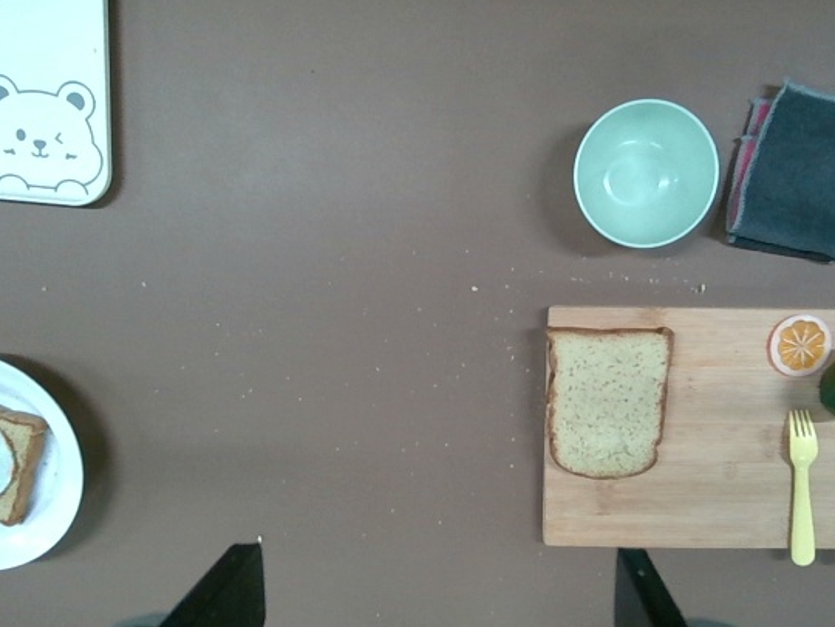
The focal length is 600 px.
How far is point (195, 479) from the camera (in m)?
0.609
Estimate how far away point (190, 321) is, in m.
0.582
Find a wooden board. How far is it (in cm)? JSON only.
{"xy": [725, 499], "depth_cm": 58.0}
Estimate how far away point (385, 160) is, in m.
0.551
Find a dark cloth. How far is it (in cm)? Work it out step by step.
Location: (804, 169)
Endpoints: (783, 252), (819, 94)
Span in pixels = √((819 − 783)² + (252 − 94)²) = 162 px
True span ≈ 13.9 cm
Depth = focal length × true span ÷ span in pixels = 600 × 13.9 ÷ 162 = 51.5 cm
